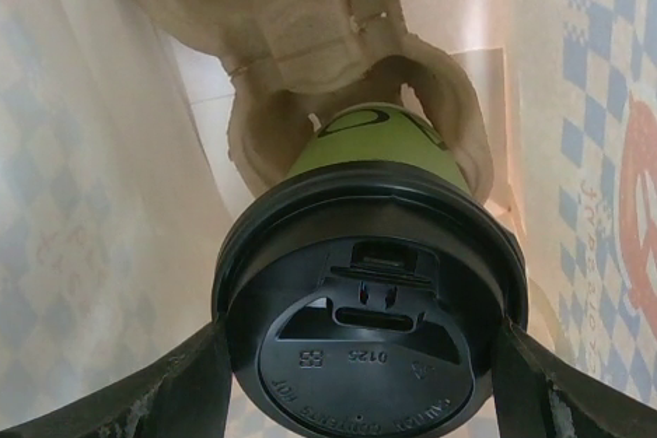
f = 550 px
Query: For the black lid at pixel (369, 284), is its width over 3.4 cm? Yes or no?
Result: Yes.
